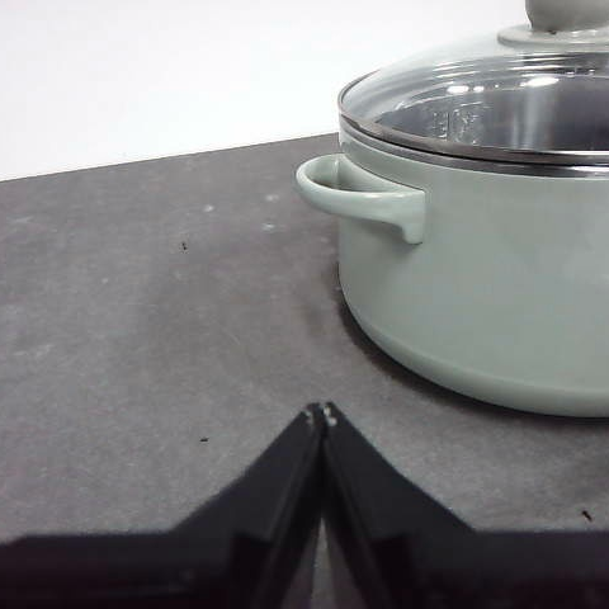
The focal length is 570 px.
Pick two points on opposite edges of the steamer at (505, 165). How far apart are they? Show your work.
Physical size ≈ 19.5 cm
Edge pixels: (505, 27), (505, 406)
Apparent size = 406 - 27 = 379 px
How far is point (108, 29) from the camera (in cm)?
66.5
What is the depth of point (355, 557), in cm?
8.4
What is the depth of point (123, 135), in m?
0.731
